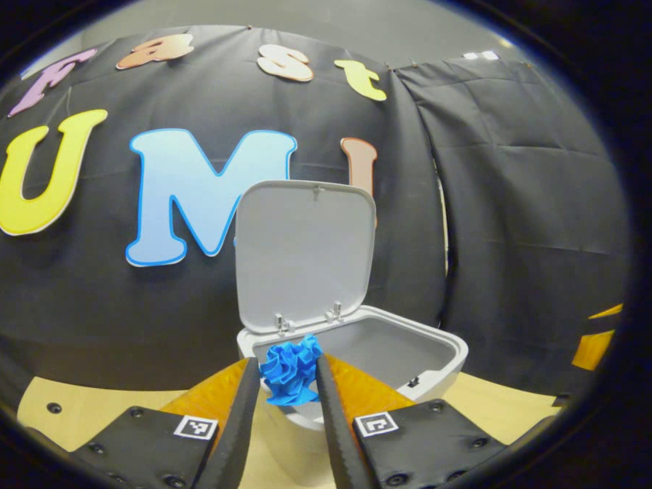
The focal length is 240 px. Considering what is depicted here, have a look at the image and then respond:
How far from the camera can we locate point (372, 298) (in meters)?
0.777

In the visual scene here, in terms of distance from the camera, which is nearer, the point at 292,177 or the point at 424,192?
the point at 292,177

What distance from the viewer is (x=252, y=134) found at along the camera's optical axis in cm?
51.0

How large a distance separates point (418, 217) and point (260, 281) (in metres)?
0.776

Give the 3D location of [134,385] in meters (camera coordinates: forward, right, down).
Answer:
(0.315, -0.439, 0.391)

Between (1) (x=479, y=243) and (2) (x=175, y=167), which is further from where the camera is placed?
(1) (x=479, y=243)

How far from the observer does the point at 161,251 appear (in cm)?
38.5

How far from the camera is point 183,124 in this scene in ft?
1.341

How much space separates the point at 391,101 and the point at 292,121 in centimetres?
68.9

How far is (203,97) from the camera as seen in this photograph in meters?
0.432

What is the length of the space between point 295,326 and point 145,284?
1.089ft

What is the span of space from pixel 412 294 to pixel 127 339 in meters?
0.915

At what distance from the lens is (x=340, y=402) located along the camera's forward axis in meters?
0.080

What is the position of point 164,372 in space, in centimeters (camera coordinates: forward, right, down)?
(37.0, -36.6, 34.6)

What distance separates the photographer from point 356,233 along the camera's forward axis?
1.246 feet

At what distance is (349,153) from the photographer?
0.715 m

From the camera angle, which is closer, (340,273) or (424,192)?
(340,273)

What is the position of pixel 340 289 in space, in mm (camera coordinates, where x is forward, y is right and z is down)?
(373, 25, 83)

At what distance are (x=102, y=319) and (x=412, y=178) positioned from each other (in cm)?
114.0

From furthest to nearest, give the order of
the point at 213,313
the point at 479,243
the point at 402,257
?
1. the point at 402,257
2. the point at 479,243
3. the point at 213,313

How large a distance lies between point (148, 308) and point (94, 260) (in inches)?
6.70

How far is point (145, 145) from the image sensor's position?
35.3 centimetres

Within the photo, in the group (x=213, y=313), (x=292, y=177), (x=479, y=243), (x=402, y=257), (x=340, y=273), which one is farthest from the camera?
(x=402, y=257)
